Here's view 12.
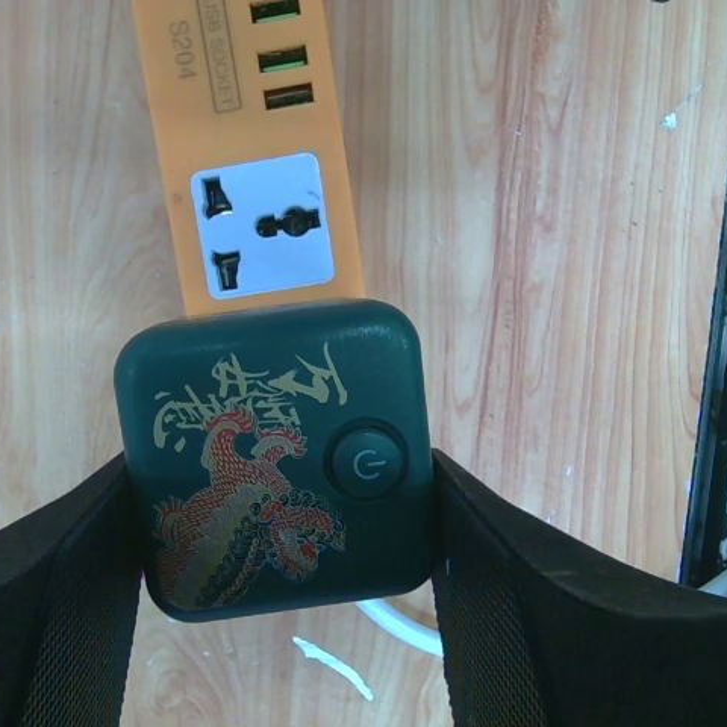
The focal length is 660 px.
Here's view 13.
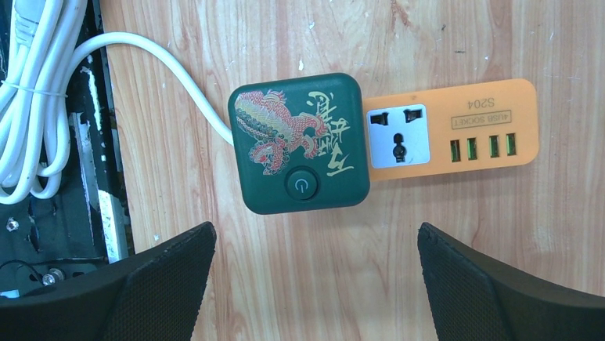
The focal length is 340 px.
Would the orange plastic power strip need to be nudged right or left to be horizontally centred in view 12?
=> right
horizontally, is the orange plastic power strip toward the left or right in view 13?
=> right
